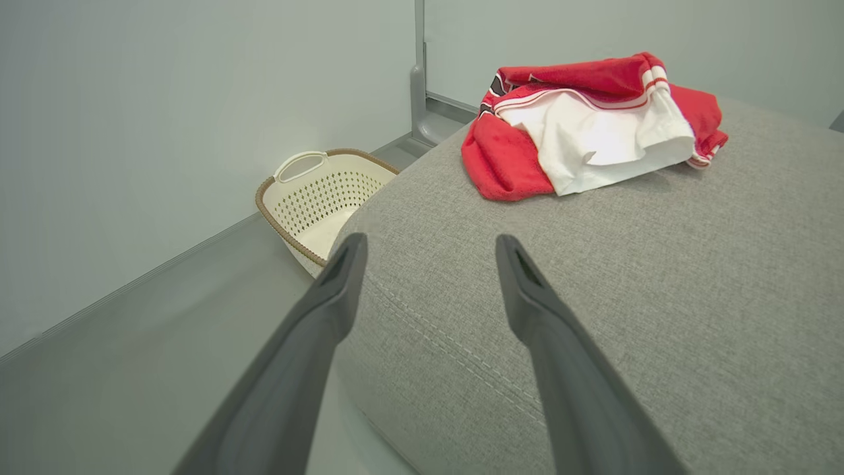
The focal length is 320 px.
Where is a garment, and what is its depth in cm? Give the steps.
Pixel: (596, 111)
Opposite edges: (465, 139), (717, 107)
Size in the image = √((717 - 465)² + (139 - 107)²) = 254 px
Physical size ≈ 20.2 cm
Distance from the camera = focal length · physical size / size in the image = 320 · 20.2 / 254 = 25.4 cm
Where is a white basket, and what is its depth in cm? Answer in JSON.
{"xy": [306, 202], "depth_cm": 67.8}
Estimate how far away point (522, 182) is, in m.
0.24
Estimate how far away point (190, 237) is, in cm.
54.7
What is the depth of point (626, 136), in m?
0.24
